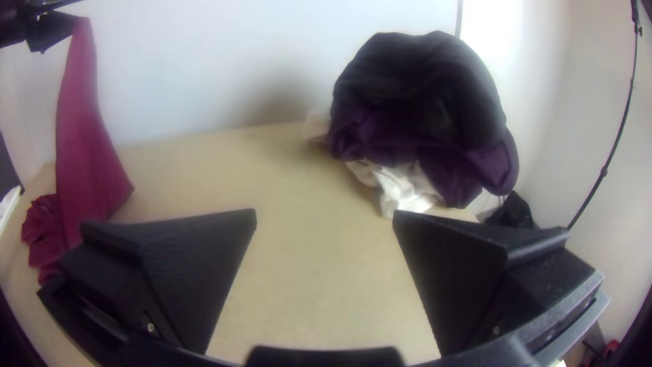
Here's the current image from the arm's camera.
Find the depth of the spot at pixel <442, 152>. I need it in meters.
0.249 m
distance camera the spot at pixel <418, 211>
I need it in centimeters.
28.9 cm
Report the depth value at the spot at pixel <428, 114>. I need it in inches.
9.1 in
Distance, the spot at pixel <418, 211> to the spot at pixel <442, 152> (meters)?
0.088 m
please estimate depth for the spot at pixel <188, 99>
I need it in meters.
0.543 m
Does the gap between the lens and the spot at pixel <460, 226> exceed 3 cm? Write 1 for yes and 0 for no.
1
